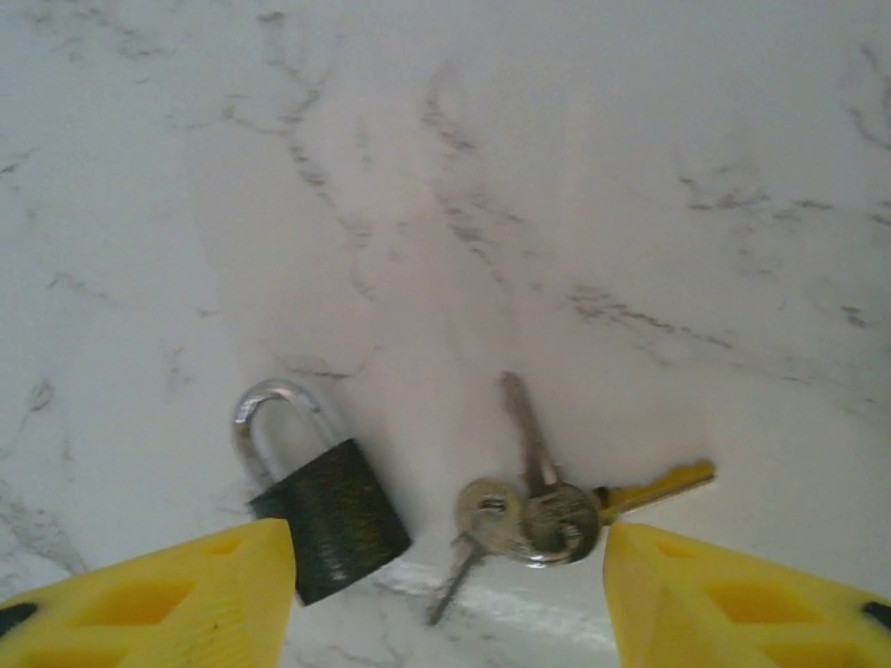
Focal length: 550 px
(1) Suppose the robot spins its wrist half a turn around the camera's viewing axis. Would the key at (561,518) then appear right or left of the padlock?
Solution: left
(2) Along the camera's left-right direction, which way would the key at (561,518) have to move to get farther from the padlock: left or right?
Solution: right
